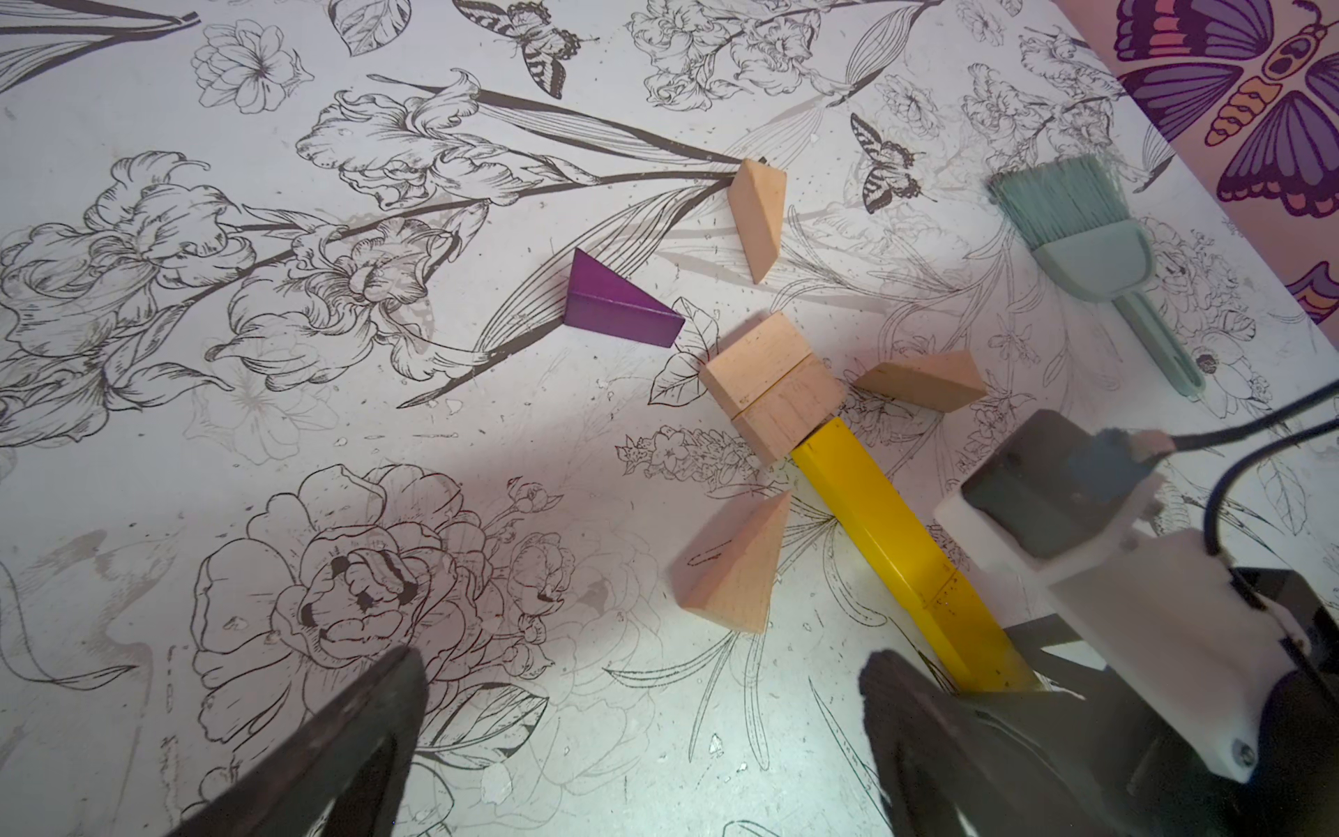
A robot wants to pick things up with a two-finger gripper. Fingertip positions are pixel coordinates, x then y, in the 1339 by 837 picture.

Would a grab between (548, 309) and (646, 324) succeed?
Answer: No

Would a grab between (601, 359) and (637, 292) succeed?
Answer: Yes

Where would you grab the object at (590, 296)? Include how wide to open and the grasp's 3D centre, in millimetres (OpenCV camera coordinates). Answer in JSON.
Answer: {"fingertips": [[542, 293], [696, 349]], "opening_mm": 85, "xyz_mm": [-14, -44, 247]}

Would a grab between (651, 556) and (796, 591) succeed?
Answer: Yes

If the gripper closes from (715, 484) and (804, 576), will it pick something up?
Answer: Yes

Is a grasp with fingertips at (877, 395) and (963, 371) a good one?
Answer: No

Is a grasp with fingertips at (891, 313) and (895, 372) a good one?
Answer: No

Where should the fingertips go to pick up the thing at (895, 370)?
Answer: [[903, 352], [909, 414]]

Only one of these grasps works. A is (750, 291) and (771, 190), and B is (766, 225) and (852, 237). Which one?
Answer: A

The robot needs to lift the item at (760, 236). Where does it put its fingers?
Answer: [[728, 232], [789, 230]]

